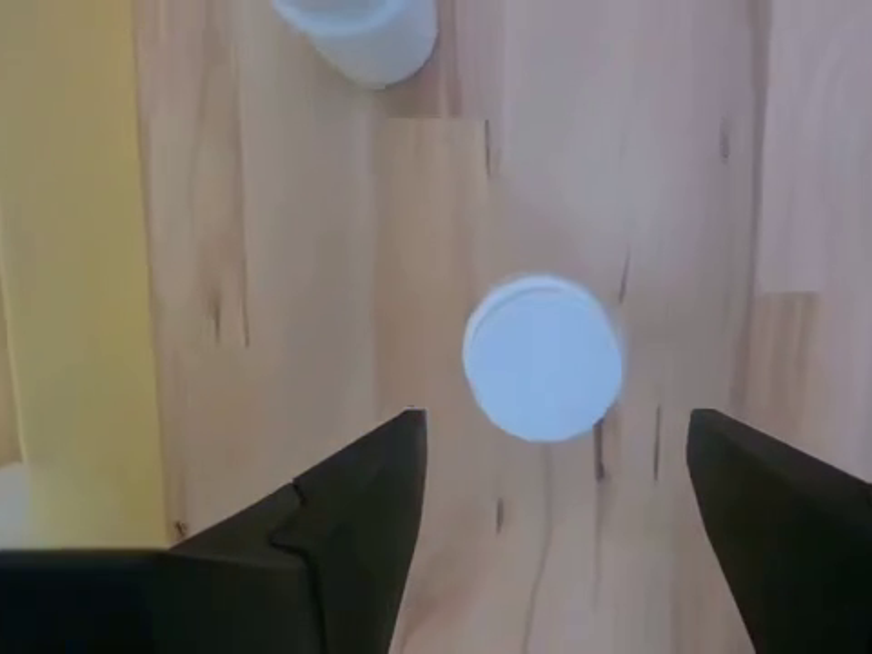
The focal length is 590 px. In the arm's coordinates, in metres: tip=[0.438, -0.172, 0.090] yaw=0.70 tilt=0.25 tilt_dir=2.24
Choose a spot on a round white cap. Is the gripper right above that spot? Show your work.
Round white cap: pixel (542, 358)
Spot straight below the gripper: (550, 399)
Gap right in the picture ≈ -0.002 m
Gap up in the picture ≈ 0.010 m
Picture right, in the arm's axes = (cos(yaw), sin(yaw)) = (cos(0.70), sin(0.70)) = (0.765, 0.644)
Picture up, in the arm's axes = (-sin(yaw), cos(yaw)) = (-0.644, 0.765)
Move = gap right × picture right + gap up × picture up = -0.002 × (0.765, 0.644) + 0.010 × (-0.644, 0.765) = (-0.008, 0.006) m
Target = tip + move = (0.438, -0.172) + (-0.008, 0.006) = (0.430, -0.166) m
Distance to move = √((-0.008)² + 0.006²) = 0.010 m
Lined up (within 0.02 m)? 0.010 < 0.02, so yes
